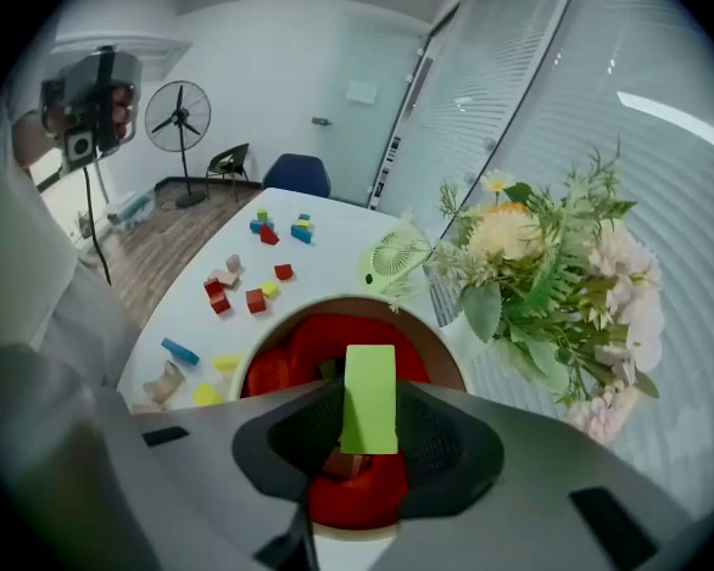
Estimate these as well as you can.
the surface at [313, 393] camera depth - 85 millimeters.
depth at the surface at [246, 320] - 305 millimeters.
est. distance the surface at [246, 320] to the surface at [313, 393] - 282 millimeters.
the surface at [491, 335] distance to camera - 89 millimeters.
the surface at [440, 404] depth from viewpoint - 68 millimeters.
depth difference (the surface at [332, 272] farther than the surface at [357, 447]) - 341 millimeters.
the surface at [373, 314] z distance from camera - 189 millimeters.
